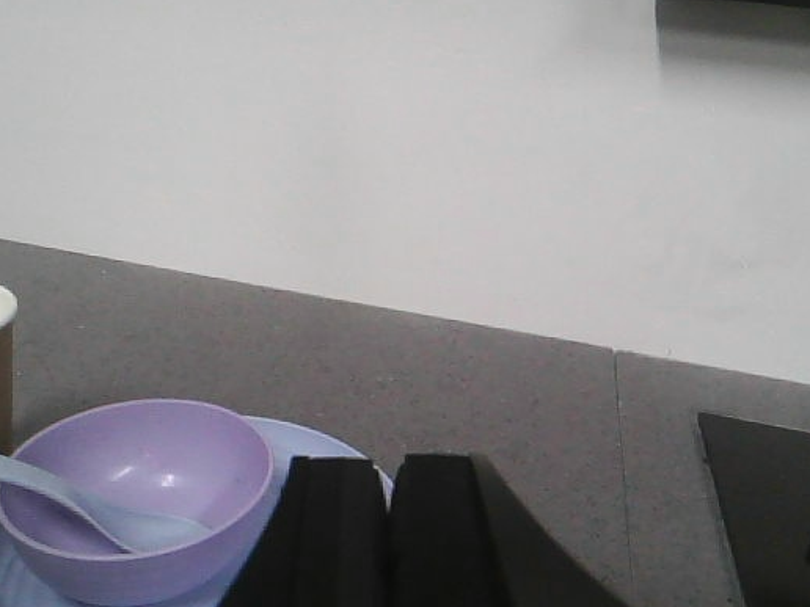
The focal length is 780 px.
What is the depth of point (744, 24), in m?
0.607
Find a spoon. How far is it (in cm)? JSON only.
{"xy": [134, 530], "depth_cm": 41.7}
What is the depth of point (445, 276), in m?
0.743
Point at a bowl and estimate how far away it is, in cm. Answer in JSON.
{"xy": [193, 460], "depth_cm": 45.4}
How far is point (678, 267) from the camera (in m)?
0.686
